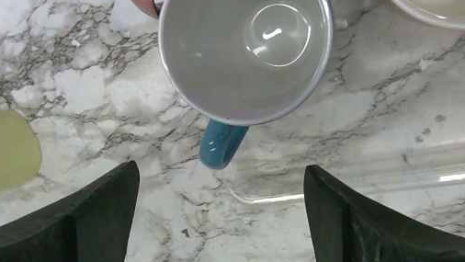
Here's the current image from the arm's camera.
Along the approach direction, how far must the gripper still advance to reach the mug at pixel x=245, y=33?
Roughly 14.5 cm
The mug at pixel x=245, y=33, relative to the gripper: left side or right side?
Right
